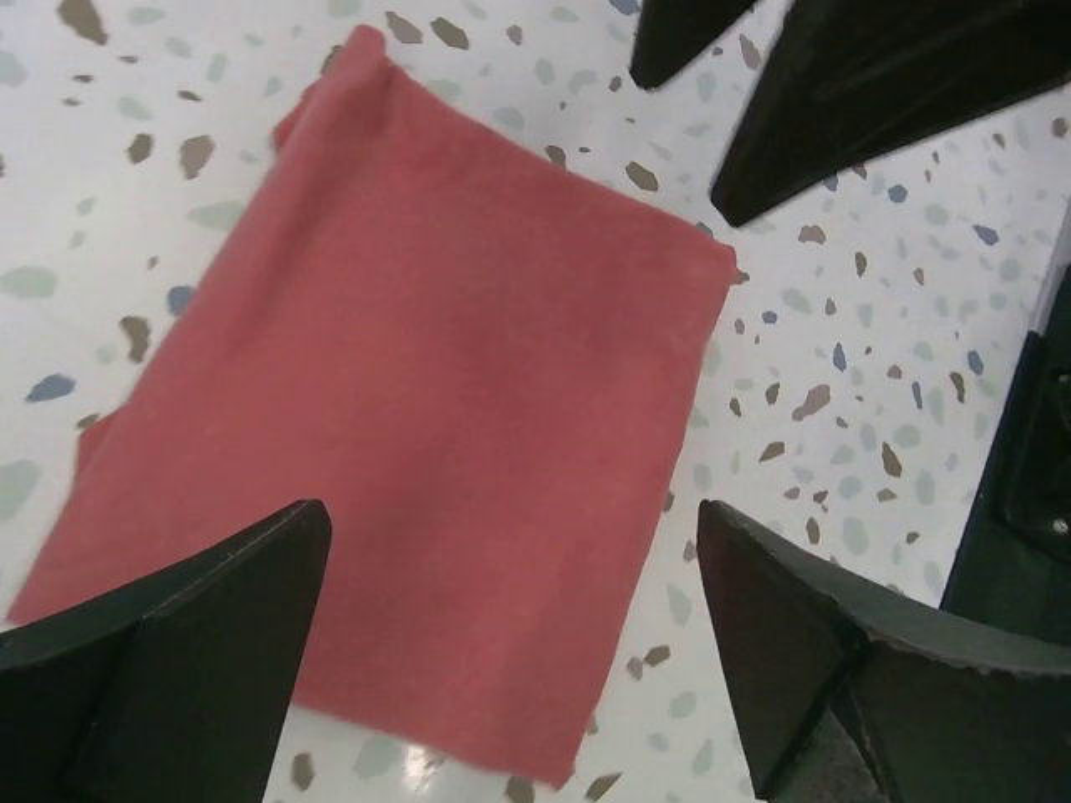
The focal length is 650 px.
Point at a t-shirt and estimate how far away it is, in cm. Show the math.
Location: (419, 435)
Edge pixels: (178, 321), (669, 484)
Size in the image = sqrt((669 - 178)^2 + (484 - 321)^2) = 517 px
Actual size: about 21.2 cm
Depth = focal length * actual size / size in the image = 650 * 21.2 / 517 = 26.7 cm
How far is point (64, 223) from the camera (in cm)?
25.5
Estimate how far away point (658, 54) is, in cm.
21.1
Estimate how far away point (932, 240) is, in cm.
40.2
